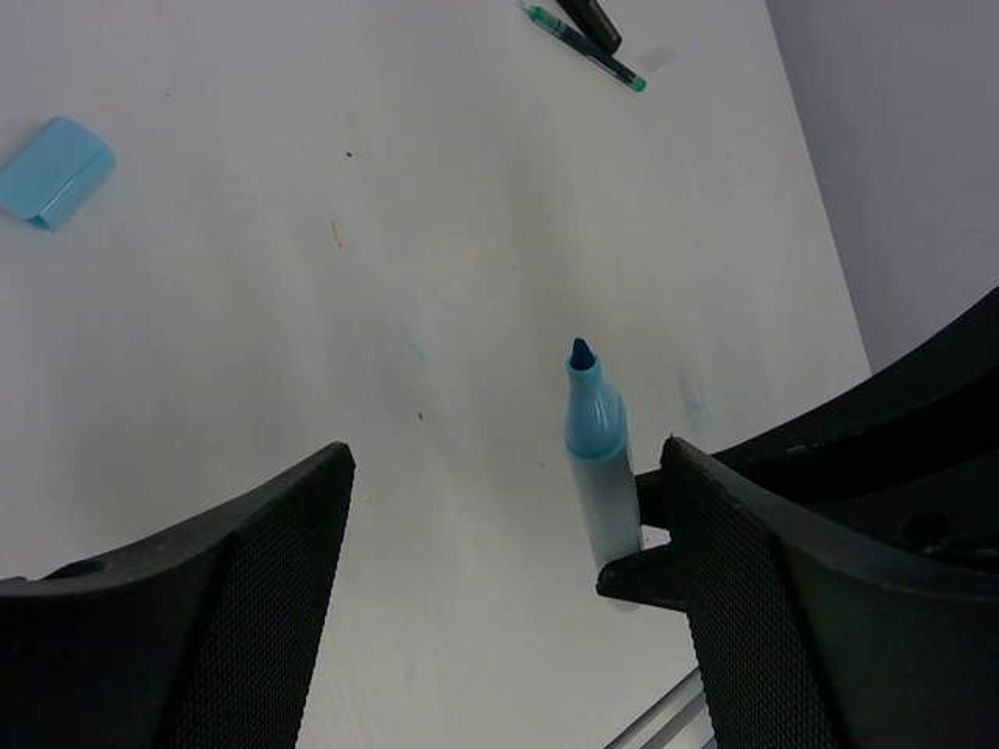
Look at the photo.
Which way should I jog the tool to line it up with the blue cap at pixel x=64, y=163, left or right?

Left

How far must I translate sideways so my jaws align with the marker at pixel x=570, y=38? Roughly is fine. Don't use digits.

Right five centimetres

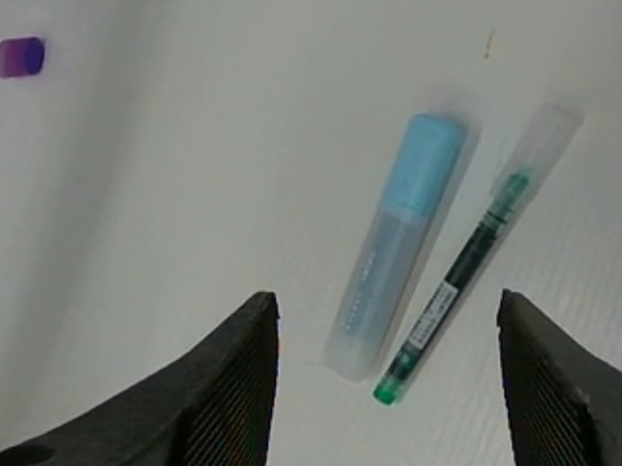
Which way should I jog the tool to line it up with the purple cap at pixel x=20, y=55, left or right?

Left

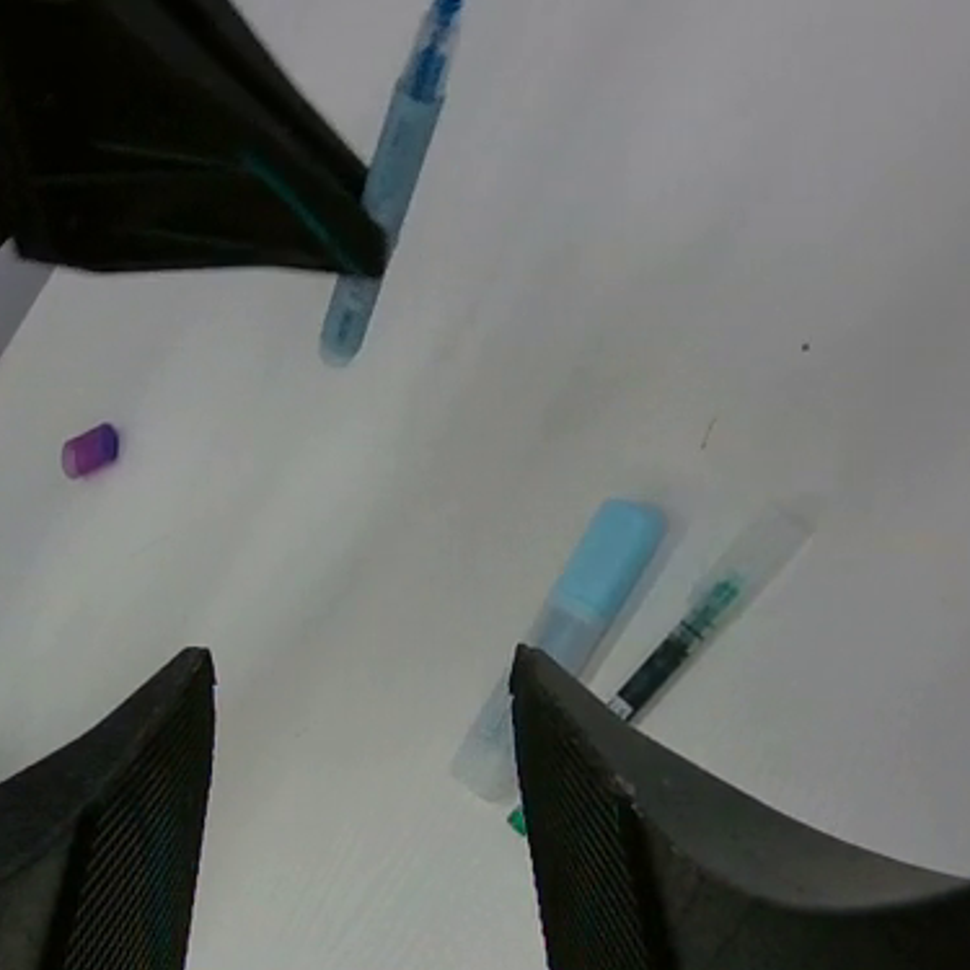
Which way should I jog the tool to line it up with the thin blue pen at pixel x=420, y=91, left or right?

Right

